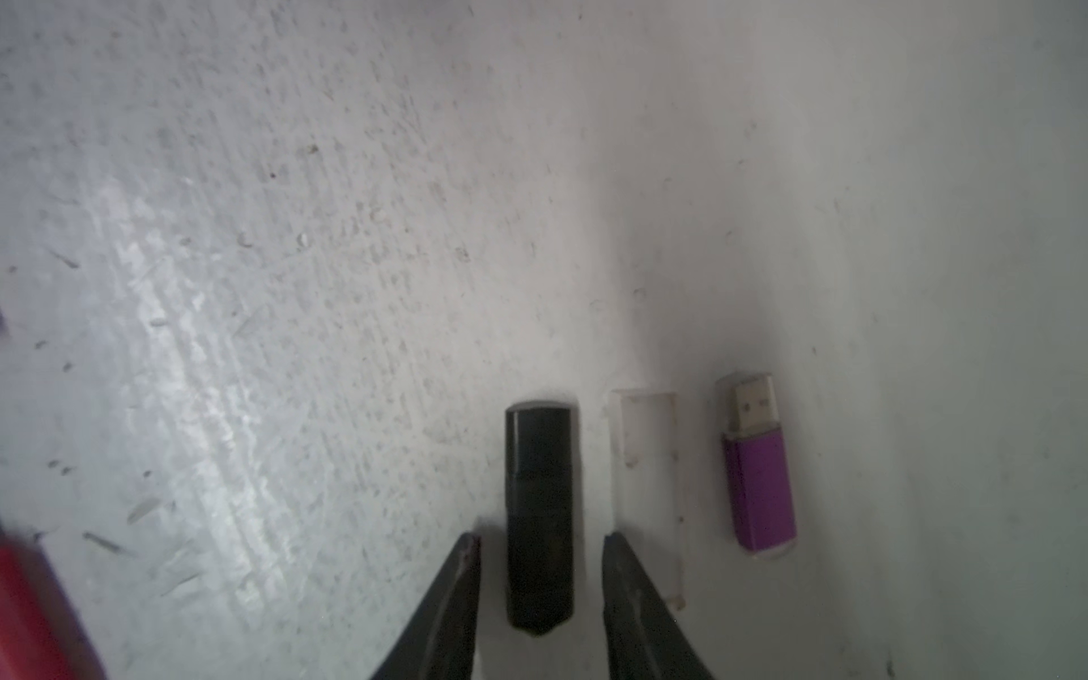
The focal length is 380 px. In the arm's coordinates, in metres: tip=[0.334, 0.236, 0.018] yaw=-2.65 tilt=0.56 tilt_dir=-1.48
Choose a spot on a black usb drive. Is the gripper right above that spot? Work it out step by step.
Black usb drive: at (539, 518)
Spot straight below the gripper: (542, 554)
Offset right in the image ≈ -0.001 m
Offset up in the image ≈ 0.009 m
Image right, in the arm's axes = (cos(yaw), sin(yaw)) = (cos(-2.65), sin(-2.65)) = (-0.882, -0.472)
Image up, in the arm's axes = (-sin(yaw), cos(yaw)) = (0.472, -0.882)
Move = offset right · image right + offset up · image up = -0.001 · (-0.882, -0.472) + 0.009 · (0.472, -0.882) = (0.005, -0.007) m
Goal = tip + move = (0.334, 0.236) + (0.005, -0.007) = (0.339, 0.229) m
Length of the move = √(0.005² + (-0.007)²) = 0.009 m
Lined up (within 0.02 m)? 0.009 < 0.02, so yes
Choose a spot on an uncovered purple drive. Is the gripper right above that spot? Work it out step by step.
Uncovered purple drive: at (759, 488)
Spot straight below the gripper: (542, 554)
Offset right in the image ≈ 0.064 m
Offset up in the image ≈ 0.011 m
Image right, in the arm's axes = (cos(yaw), sin(yaw)) = (cos(-2.65), sin(-2.65)) = (-0.882, -0.472)
Image up, in the arm's axes = (-sin(yaw), cos(yaw)) = (0.472, -0.882)
Move = offset right · image right + offset up · image up = 0.064 · (-0.882, -0.472) + 0.011 · (0.472, -0.882) = (-0.051, -0.040) m
Goal = tip + move = (0.334, 0.236) + (-0.051, -0.040) = (0.283, 0.196) m
Length of the move = √((-0.051)² + (-0.040)²) = 0.065 m
Lined up (within 0.02 m)? 0.065 ≥ 0.02, so no
